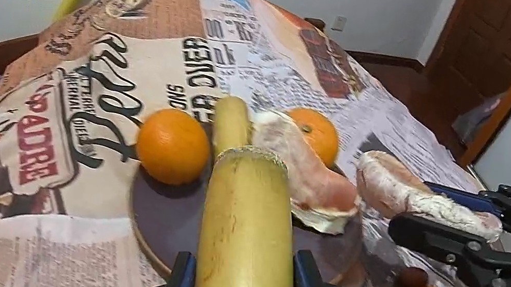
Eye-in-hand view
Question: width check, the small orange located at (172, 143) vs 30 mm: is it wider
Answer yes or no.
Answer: Yes.

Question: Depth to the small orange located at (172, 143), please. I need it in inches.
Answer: 9.2 in or so.

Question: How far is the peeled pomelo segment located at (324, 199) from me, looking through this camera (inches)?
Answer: 10.0 in from the camera.

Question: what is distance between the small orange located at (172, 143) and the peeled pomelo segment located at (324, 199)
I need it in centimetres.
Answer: It's about 12.8 cm.

